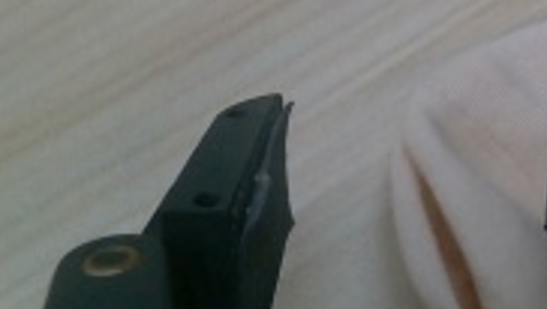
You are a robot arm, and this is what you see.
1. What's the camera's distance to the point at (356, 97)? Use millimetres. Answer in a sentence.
The distance between the lens and the point at (356, 97) is 145 millimeters.
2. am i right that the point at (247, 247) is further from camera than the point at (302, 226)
No.
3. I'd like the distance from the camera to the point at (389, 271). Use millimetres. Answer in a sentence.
By my estimate, the point at (389, 271) is 131 millimeters from the camera.
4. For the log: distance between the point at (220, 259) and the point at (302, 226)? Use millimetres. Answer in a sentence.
The Euclidean distance from the point at (220, 259) to the point at (302, 226) measures 62 millimeters.
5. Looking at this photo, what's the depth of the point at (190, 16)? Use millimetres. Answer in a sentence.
The depth of the point at (190, 16) is 156 millimeters.
